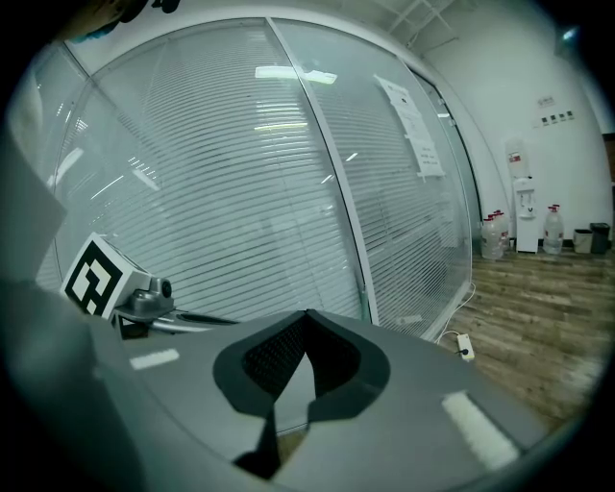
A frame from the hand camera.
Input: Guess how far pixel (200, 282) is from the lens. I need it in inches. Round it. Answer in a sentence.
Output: Relative to the camera, pixel (200, 282) sits at a depth of 14 in.
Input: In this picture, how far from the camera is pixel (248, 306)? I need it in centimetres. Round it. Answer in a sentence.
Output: Pixel (248, 306) sits 39 cm from the camera.
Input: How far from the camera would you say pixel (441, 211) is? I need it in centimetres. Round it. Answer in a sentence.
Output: The distance from the camera to pixel (441, 211) is 68 cm.
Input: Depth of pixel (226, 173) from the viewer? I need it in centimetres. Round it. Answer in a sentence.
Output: The range from the camera to pixel (226, 173) is 36 cm.
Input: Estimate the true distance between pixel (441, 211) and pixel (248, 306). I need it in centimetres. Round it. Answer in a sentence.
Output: Pixel (441, 211) and pixel (248, 306) are 108 cm apart.
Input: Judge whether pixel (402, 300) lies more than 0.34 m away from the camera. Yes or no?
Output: Yes.
